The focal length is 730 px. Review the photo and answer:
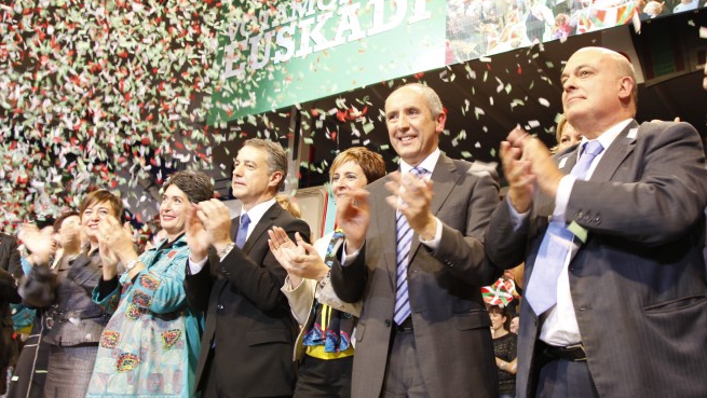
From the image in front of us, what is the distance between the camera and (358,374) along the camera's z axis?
2487mm

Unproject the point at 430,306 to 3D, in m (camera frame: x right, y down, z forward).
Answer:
(0.25, 0.35, 2.40)

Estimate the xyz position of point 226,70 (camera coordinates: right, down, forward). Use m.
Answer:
(-1.47, -1.50, 8.58)

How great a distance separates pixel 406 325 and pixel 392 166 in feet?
24.2

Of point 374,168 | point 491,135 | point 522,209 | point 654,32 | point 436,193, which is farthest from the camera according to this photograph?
point 491,135

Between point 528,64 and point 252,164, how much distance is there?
18.6 feet

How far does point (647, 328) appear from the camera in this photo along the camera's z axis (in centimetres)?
177

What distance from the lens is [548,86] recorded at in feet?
29.8

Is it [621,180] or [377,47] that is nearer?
[621,180]

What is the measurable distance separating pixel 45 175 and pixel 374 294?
6.82 meters

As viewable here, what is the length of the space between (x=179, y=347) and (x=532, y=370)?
77.4 inches

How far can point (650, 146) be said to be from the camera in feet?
6.50

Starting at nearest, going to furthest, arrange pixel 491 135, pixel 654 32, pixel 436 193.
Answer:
1. pixel 436 193
2. pixel 654 32
3. pixel 491 135

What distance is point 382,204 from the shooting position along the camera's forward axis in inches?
108

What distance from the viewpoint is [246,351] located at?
312cm

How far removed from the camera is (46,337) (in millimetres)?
4301

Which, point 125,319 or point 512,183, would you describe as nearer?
point 512,183

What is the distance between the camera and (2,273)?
4.85 m

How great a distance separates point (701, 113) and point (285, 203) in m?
7.54

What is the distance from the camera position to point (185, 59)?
821 centimetres

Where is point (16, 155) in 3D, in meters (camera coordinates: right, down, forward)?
(-3.57, -0.47, 8.10)

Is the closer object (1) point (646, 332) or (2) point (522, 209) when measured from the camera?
(1) point (646, 332)

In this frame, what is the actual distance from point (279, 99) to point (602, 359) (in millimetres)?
6812
